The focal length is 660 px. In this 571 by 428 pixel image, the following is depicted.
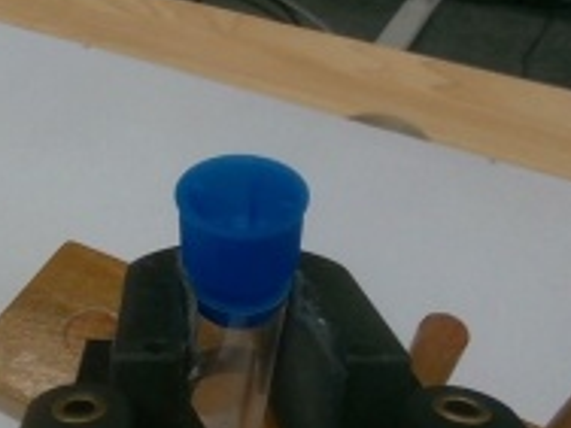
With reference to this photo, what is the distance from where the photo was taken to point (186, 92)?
1.023 ft

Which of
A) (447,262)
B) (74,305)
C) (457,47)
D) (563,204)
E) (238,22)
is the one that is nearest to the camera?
(74,305)

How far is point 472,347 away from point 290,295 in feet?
0.488

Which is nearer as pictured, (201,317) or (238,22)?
(201,317)

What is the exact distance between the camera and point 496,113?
0.352 metres

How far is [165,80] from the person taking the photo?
12.55 inches

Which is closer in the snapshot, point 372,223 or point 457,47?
point 372,223

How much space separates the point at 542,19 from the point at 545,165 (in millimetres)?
1492

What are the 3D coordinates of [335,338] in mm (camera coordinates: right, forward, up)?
(6, 78, -15)

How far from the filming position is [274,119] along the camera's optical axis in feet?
0.992

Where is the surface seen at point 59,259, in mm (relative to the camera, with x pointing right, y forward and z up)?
(-44, 123, -9)

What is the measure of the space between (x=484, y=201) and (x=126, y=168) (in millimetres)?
142

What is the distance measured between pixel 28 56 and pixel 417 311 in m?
0.228

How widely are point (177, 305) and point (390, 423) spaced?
28mm

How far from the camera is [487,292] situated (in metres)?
0.241

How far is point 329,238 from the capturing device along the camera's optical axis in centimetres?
25.2

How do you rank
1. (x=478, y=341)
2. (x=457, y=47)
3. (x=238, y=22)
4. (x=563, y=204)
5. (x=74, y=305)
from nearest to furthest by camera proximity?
(x=74, y=305)
(x=478, y=341)
(x=563, y=204)
(x=238, y=22)
(x=457, y=47)

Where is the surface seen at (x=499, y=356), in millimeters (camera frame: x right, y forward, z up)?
(67, 221, -46)

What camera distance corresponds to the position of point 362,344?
0.076 metres

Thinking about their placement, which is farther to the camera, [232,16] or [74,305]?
[232,16]

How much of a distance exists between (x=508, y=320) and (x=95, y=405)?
0.191 m

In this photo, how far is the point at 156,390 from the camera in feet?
0.230

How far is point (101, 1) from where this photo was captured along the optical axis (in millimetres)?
410
